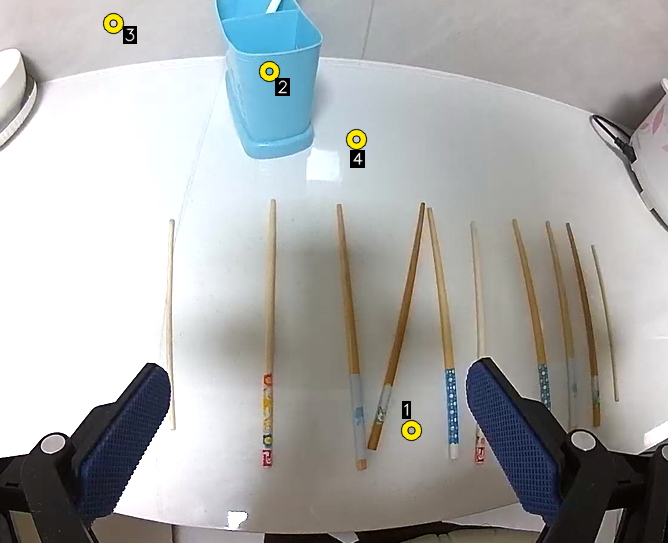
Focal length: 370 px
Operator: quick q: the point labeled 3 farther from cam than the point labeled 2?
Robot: Yes
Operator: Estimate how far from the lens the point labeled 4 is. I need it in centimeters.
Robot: 40.1 cm
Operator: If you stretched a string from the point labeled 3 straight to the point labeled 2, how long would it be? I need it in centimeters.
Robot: 31.3 cm
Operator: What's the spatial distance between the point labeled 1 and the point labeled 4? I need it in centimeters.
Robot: 30.8 cm
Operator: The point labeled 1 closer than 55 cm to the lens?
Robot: Yes
